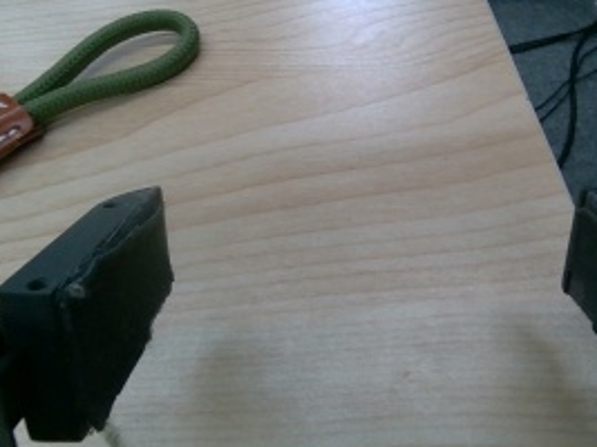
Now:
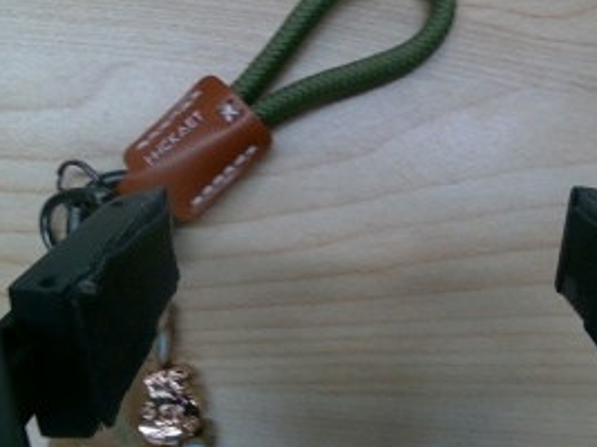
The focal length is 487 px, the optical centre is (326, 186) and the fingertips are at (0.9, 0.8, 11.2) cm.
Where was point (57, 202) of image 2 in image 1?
out of view
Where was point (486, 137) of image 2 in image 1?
[227, 113]
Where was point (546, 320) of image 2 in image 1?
[283, 240]
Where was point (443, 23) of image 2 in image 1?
[188, 46]
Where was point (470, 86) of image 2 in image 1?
[215, 84]
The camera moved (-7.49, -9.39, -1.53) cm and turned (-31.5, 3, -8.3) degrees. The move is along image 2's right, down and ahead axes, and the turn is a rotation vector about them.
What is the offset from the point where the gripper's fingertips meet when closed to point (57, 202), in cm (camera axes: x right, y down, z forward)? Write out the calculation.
In image 1: out of view, so can't triangulate
Depth by eye ≈ 12.2 cm
Right of the camera = (x − centre x) × depth / focal length = (57 − 326) × 12.2 / 487 = -6.7 cm
Down from the camera = (y − centre y) × depth / focal length = (202 − 186) × 12.2 / 487 = 0.4 cm
Offset = (right, down, depth) − fingertips = (-6.7, 0.4, 12.2) − (0.9, 0.8, 11.2) = (-7.6, -0.4, 1.0) cm
Between the fingers? no
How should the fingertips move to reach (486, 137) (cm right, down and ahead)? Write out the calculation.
In image 1: (227, 113)
Lens distortion: small
With the camera's turn undone = (227, 113) rotated by (31.5, -3, 8.3) degrees = (204, -249)
Disparity in y = -249 − 137 = -386 px
Pixels from centre = -249 − 186 = -435 px
Depth = (focal length × move down − pixels from centre × move ahead) / disparity = (487 × (-9.39) − (-435) × (-1.53)) / (-386) = (-4572.93 − 665.55) / (-386) = -5238.48 / (-386) = 13.6 cm
Right of the camera = (x − centre x) × depth / focal length = (486 − 326) × 13.6 / 487 = 4.5 cm
Down from the camera = (y − centre y) × depth / focal length = (137 − 186) × 13.6 / 487 = -1.4 cm
Offset = (right, down, depth) − fingertips = (4.5, -1.4, 13.6) − (0.9, 0.8, 11.2) = (3.6, -2.2, 2.4) cm
Between the fingers? no
